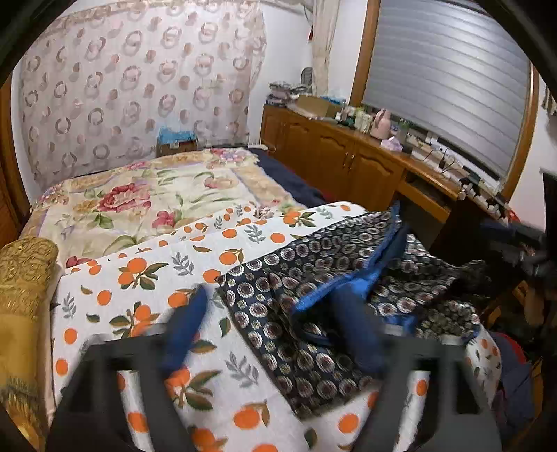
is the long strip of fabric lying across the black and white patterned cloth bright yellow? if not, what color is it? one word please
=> blue
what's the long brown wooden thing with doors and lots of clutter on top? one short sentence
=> it's a wooden cabinet.
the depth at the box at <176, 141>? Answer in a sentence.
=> The picture puts the box at <176, 141> at a depth of 139.4 centimeters.
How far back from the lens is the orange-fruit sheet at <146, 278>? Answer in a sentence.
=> Measured from the camera, the orange-fruit sheet at <146, 278> is 20.2 centimeters away.
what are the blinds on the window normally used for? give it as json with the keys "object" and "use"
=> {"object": "blinds", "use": "blocking light and giving privacy"}
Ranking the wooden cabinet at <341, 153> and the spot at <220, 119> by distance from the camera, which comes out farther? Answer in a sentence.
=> In this photo, of the wooden cabinet at <341, 153> and the spot at <220, 119>, the more distant one is the spot at <220, 119>.
